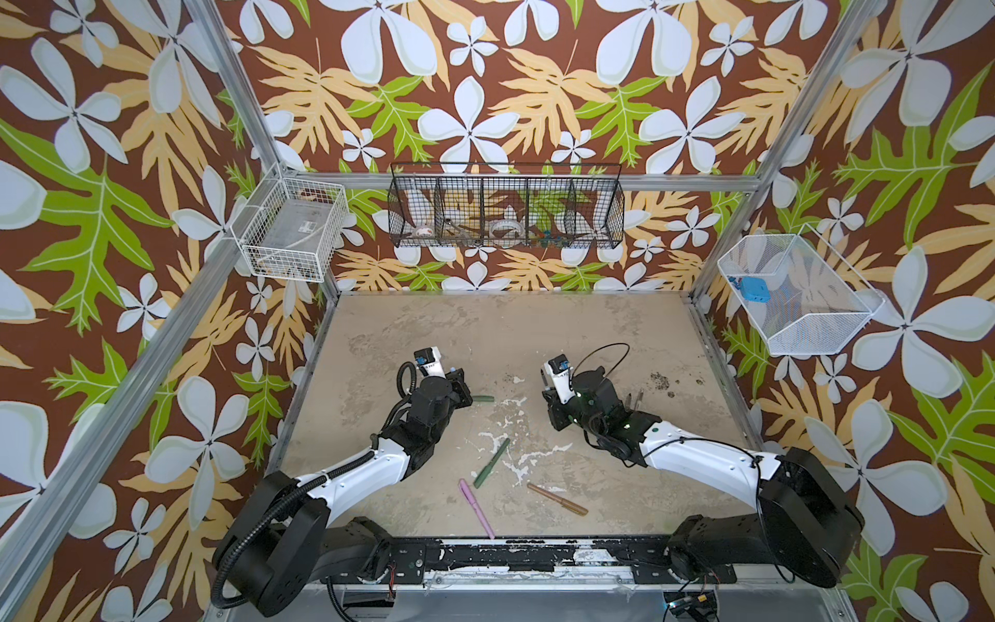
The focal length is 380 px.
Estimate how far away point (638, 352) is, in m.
1.089
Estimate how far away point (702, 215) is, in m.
1.045
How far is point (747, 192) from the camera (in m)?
0.968
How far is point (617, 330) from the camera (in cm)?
113.7
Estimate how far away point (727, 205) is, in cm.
101.6
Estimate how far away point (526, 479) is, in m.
0.863
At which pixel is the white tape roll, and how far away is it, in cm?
(510, 230), 109.4 cm
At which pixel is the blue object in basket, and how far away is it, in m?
(756, 290), 0.873 m
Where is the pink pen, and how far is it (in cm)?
(463, 484), 84.7 cm
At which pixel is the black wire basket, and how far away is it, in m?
(484, 204), 0.985 m
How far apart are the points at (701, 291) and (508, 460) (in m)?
0.839
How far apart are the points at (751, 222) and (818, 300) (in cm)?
32.0
